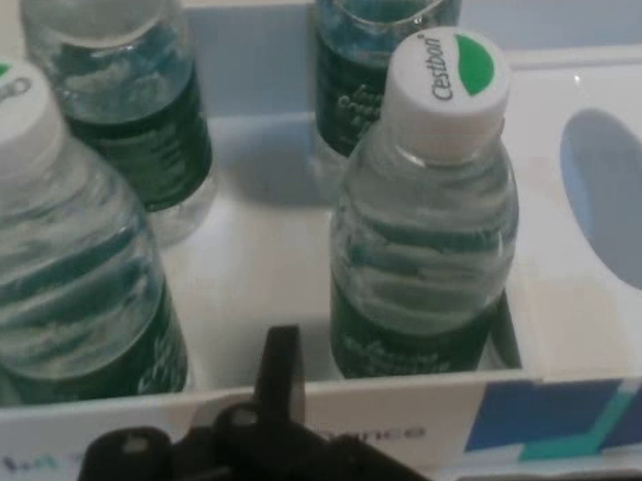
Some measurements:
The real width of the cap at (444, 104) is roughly 3.0 centimetres.
